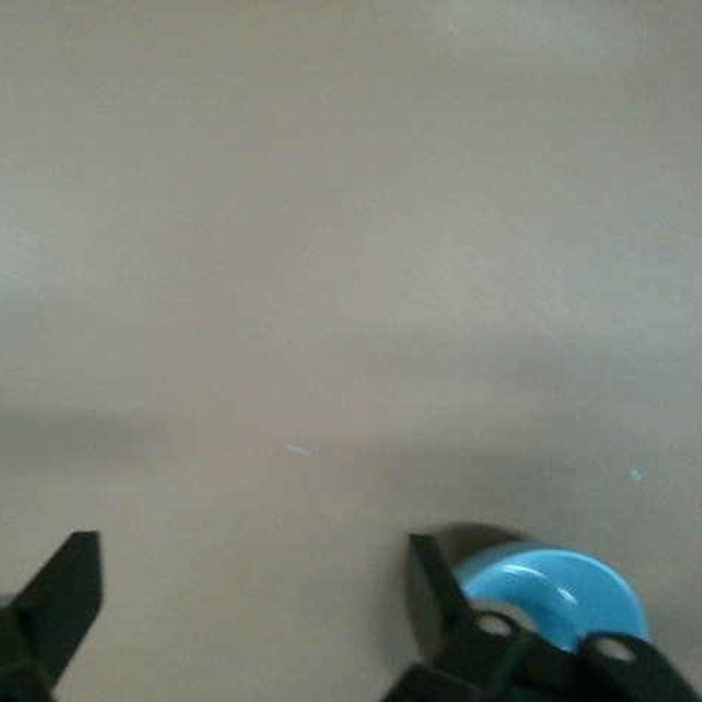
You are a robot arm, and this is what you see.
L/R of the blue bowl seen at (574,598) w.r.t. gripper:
Right
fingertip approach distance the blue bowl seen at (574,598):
6.9 inches
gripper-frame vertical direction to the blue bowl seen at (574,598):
Down
